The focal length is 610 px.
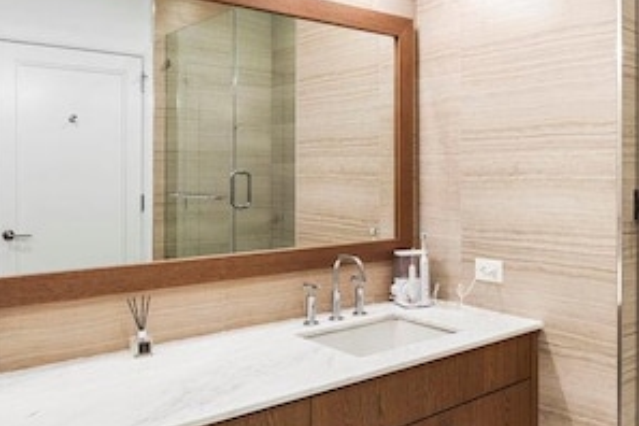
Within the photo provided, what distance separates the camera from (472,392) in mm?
1733

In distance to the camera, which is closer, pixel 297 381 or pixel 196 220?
pixel 297 381

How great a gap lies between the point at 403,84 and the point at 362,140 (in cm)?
28

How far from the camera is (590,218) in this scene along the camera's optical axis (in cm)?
179

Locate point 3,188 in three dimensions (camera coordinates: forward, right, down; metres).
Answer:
(1.55, -0.76, -0.06)

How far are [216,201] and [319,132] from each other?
486 millimetres

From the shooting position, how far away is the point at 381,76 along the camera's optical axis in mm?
2298

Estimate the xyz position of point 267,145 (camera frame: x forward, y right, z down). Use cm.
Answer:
(204, -16, -23)

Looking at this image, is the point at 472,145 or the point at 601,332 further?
the point at 472,145

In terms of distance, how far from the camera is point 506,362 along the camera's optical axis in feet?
6.00

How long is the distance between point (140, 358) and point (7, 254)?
42 cm

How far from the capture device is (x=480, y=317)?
6.69ft

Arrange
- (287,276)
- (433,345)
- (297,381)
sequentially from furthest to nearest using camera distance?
(287,276) > (433,345) > (297,381)

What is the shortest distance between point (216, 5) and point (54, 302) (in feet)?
3.19

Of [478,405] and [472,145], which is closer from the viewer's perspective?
[478,405]

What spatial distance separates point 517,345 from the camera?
6.10 ft

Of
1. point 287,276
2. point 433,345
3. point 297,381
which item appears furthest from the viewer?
point 287,276

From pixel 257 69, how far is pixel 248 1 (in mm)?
214

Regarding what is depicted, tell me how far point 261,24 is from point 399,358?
1144 mm

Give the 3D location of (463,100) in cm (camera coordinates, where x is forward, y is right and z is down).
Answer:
(218, 54, -42)

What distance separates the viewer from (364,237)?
226 cm

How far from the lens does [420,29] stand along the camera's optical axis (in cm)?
235

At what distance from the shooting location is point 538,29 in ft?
6.29
